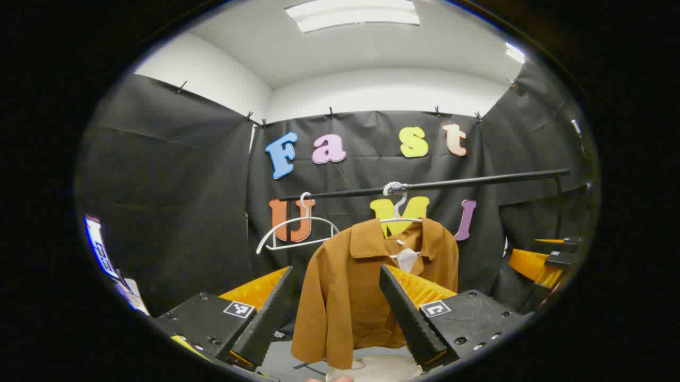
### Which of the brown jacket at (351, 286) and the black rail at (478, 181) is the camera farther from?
brown jacket

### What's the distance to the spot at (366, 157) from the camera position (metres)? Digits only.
0.899

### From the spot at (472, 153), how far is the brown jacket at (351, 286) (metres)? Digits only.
0.952

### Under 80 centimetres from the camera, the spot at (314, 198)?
Yes.

